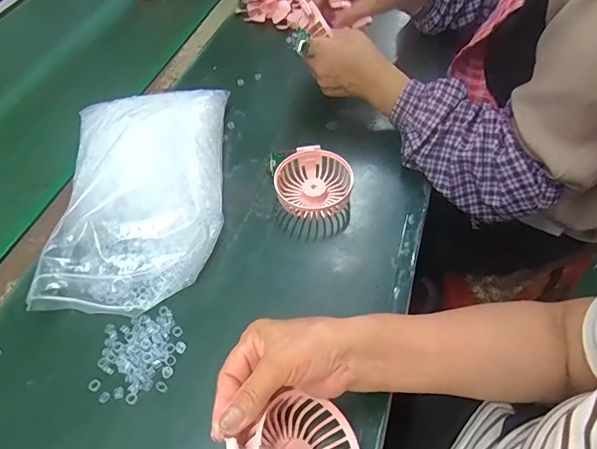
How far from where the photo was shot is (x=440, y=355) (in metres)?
0.327

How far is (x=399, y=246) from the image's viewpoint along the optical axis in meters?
0.463

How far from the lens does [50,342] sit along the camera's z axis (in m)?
0.411

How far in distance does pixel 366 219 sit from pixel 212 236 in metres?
0.174

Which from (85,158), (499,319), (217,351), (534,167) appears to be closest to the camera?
(499,319)

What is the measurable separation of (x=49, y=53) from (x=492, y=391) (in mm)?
874

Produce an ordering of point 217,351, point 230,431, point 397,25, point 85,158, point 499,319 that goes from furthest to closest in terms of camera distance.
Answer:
1. point 397,25
2. point 85,158
3. point 217,351
4. point 499,319
5. point 230,431

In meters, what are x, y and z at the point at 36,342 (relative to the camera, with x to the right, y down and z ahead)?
(-0.255, 0.115, 0.413)

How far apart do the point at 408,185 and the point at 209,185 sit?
0.777 ft

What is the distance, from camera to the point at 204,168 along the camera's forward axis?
0.485 meters

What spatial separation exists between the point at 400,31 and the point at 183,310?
0.560 m

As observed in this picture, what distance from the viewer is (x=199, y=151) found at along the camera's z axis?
1.611ft

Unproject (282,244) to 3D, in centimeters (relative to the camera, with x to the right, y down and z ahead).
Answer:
(-1.8, 2.1, 46.7)

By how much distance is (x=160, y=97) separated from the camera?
0.529m

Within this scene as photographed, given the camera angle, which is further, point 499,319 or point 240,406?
point 499,319

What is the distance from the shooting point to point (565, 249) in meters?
0.632

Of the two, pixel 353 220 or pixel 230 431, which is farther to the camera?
pixel 353 220

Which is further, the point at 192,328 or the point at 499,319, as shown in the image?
the point at 192,328

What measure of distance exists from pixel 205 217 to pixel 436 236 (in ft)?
1.160

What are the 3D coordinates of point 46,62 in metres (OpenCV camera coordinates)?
(-0.457, -0.294, 0.770)

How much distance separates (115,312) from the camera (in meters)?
0.419

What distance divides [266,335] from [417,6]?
1.868 ft

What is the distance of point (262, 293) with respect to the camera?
42.3cm
